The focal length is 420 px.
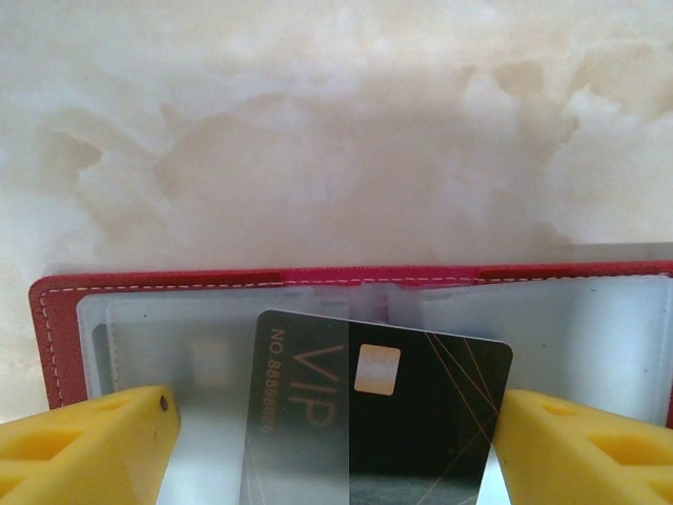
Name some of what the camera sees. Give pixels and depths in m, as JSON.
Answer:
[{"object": "black VIP card", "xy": [421, 422], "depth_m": 0.089}, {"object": "wallet", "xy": [159, 285], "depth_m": 0.095}]

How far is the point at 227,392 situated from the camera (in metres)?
0.096

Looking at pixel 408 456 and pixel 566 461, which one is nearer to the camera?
pixel 566 461

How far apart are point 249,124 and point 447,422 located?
0.077m

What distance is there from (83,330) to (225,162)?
5.3cm

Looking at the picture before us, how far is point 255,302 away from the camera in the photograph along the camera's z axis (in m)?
0.093

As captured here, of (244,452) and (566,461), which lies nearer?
(566,461)

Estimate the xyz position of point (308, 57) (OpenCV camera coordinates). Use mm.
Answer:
(-4, -41, 85)

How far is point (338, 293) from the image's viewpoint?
0.305ft

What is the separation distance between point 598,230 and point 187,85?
9.5cm

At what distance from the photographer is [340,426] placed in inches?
3.55

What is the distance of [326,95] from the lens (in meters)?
0.086

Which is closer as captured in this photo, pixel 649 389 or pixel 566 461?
pixel 566 461

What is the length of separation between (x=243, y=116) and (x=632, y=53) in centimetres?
8.1

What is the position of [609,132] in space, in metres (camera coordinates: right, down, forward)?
(0.060, -0.026, 0.087)

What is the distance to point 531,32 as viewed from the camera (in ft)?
0.272

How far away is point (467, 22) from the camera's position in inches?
3.25

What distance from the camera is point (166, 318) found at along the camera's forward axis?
94 millimetres
